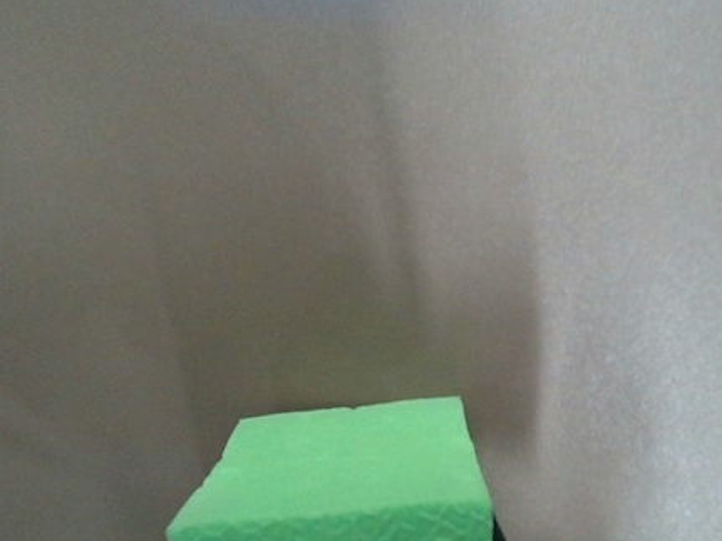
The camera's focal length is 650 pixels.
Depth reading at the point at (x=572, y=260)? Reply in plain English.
Depth: 6.1 inches.
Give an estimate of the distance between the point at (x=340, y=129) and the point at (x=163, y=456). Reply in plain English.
~4.0 inches
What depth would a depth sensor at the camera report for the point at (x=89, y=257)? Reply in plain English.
About 6.9 inches.
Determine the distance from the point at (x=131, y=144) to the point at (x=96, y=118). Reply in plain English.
Approximately 0.4 inches.
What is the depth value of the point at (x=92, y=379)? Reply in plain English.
Depth: 7.2 inches.
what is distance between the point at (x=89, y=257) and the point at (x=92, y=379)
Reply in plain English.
Best guess: 1.4 inches.
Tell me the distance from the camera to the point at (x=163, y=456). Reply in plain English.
Depth: 7.2 inches.
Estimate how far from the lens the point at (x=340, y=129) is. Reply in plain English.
Estimated at 6.3 inches.
